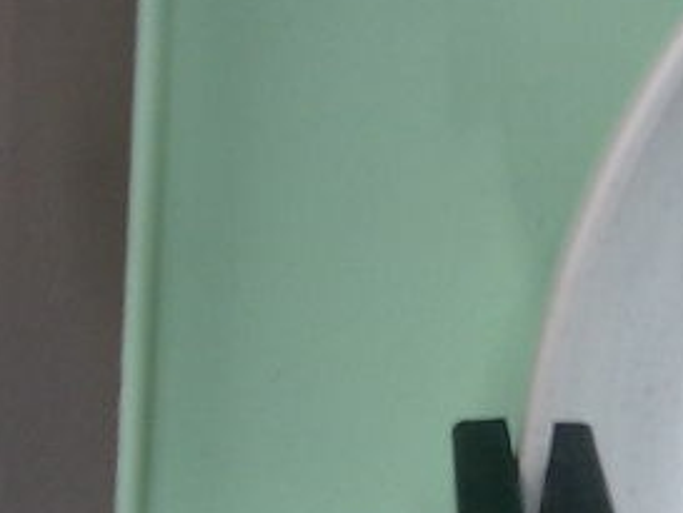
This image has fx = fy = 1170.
Tell me the distance between the camera and the surface at (514, 471). Reply in plain English.
Answer:
The surface at (514, 471) is at a depth of 14.0cm.
Relative to the surface at (581, 486), how far back does the surface at (356, 329) sit? Reply in plain English.
Answer:
The extra depth of the surface at (356, 329) over the surface at (581, 486) is 4.0cm.
What's the distance to the surface at (519, 223) from the camera position? Reply in plain English.
Answer:
Judging by eye, the surface at (519, 223) is 17.7cm from the camera.
Looking at this photo, what's the depth of the surface at (439, 121)? Reply in plain English.
Answer:
The distance from the camera to the surface at (439, 121) is 17.0cm.
Does the surface at (574, 233) lie farther from the camera than the surface at (8, 151)?
Answer:
No.
how far away is the surface at (519, 223) from the surface at (574, 233)
Reply in plain English.
Answer:
The 3D distance between the surface at (574, 233) and the surface at (519, 223) comes to 2.4cm.
Estimate how far the surface at (8, 151) lies from the surface at (581, 486) in the physical scene. Reply in plain English.
Answer:
Going straight from the surface at (581, 486) to the surface at (8, 151) covers 9.8cm.
